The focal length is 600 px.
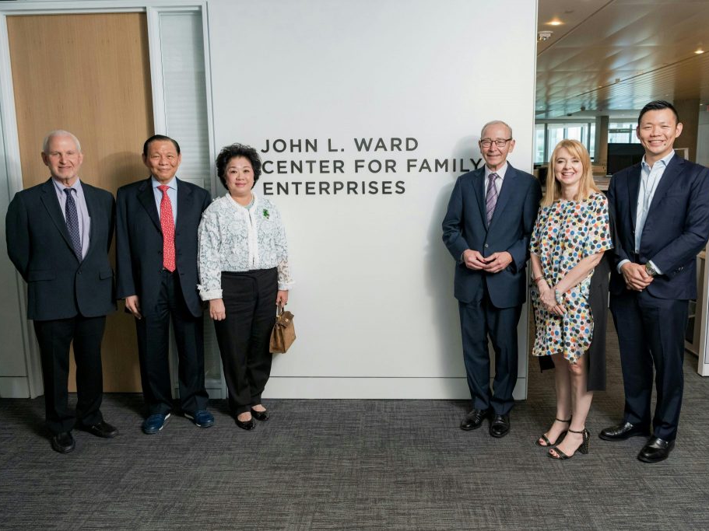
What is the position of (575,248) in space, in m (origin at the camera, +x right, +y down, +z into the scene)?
(1.09, -0.08, 2.97)

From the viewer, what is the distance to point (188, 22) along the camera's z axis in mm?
3781

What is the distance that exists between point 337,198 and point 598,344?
175 centimetres

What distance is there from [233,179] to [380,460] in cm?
172

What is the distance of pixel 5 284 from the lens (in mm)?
4005

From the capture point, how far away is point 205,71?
12.2 ft

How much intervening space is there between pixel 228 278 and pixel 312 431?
3.30 feet

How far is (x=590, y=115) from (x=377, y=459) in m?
23.6

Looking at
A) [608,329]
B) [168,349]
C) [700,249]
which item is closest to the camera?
[700,249]

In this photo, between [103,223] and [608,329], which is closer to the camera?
[103,223]

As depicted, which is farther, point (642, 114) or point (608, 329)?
point (608, 329)

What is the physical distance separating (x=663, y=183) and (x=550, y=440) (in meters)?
1.44

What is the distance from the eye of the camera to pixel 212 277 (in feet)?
11.1

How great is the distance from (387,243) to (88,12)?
7.79ft

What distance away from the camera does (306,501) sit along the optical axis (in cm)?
275

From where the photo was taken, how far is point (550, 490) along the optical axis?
279 centimetres

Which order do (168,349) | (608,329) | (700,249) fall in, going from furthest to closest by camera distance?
(608,329), (168,349), (700,249)

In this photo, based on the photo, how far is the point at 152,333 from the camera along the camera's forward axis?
3498mm

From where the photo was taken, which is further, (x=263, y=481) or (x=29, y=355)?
(x=29, y=355)

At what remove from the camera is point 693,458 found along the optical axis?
3.08 meters

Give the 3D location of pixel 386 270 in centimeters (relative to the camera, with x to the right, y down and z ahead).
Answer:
(20, 3, 387)

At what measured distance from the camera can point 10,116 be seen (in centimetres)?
387

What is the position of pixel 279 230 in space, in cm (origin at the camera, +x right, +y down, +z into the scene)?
(-44, -21, 359)
